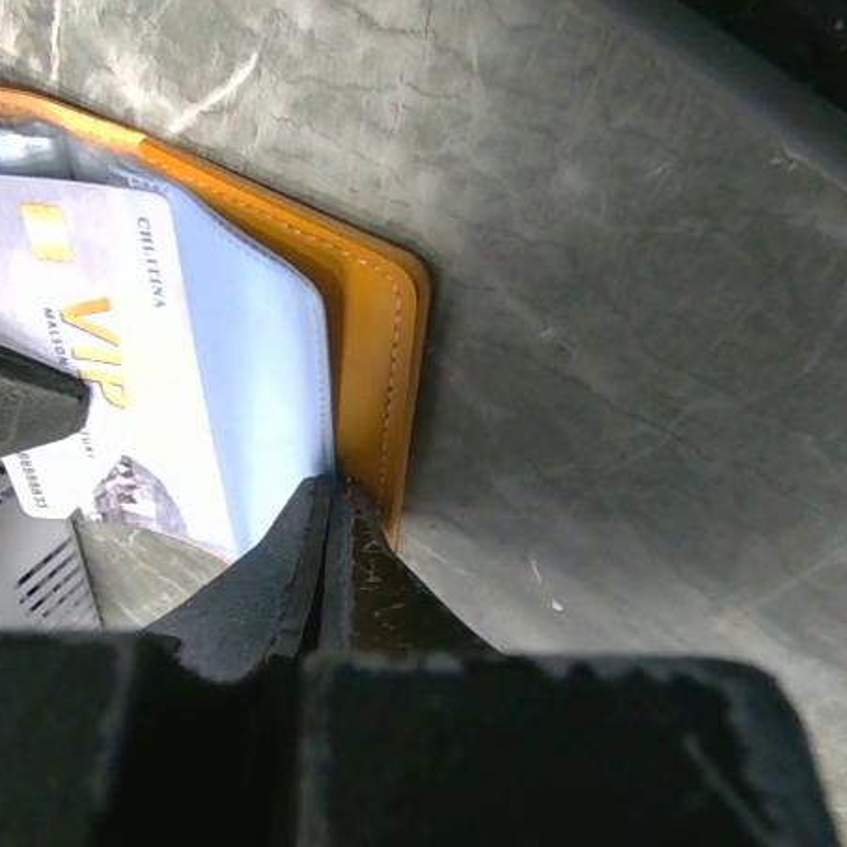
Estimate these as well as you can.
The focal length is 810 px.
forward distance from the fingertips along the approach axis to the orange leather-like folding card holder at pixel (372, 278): 0.007 m
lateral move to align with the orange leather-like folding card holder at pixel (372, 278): Right: 0.006 m
